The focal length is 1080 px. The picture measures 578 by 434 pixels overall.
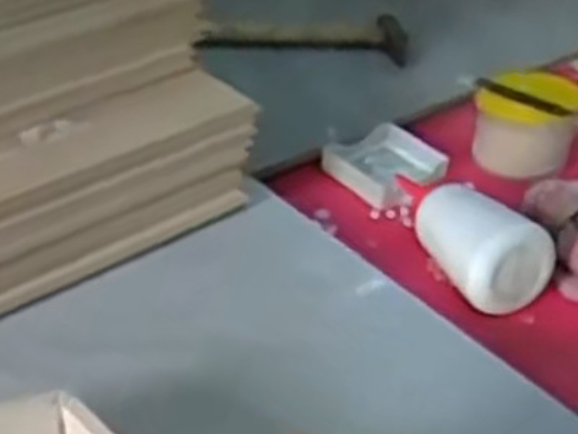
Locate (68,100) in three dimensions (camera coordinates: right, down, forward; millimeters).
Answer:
(-138, -73, 679)

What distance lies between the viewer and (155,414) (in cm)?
61.8

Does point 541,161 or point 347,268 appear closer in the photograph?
point 347,268

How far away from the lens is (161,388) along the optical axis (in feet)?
2.037

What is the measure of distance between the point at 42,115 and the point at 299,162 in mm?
244

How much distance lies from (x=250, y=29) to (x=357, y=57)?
117 mm

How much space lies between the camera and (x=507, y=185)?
862mm

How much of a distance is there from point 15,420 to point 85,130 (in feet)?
0.765

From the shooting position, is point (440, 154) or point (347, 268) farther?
point (440, 154)

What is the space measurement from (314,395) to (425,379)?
0.221 feet

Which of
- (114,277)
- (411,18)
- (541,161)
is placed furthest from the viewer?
(411,18)

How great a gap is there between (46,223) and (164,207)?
8.4 centimetres

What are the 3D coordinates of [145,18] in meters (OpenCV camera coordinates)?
(-0.093, -0.129, 0.704)

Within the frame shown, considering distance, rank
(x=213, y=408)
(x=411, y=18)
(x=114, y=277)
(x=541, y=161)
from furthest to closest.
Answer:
(x=411, y=18), (x=541, y=161), (x=114, y=277), (x=213, y=408)

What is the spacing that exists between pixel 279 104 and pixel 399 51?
0.568ft

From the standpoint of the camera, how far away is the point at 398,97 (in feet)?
3.055

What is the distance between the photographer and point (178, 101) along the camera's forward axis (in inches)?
28.83

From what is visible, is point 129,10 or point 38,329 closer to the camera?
point 38,329

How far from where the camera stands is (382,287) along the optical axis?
0.694 metres

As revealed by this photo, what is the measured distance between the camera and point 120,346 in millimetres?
632

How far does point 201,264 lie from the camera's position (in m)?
0.699

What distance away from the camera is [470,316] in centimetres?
70.9

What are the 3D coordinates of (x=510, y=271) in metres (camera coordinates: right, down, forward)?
(0.141, 0.035, 0.691)
